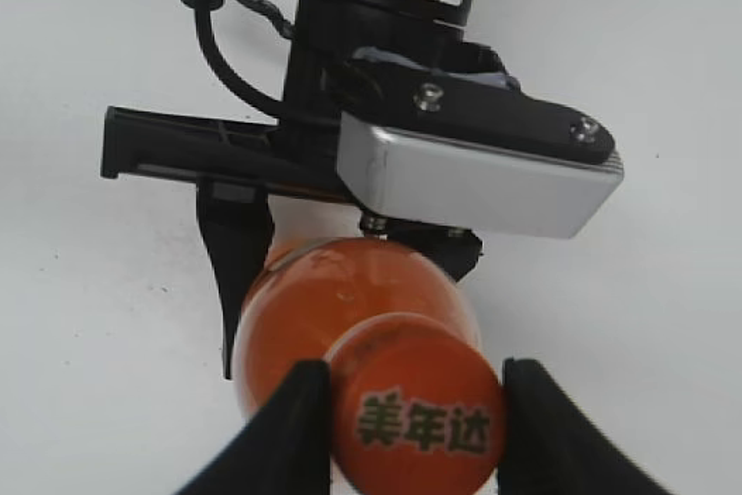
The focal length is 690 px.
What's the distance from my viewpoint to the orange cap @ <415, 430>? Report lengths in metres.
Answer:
0.10 m
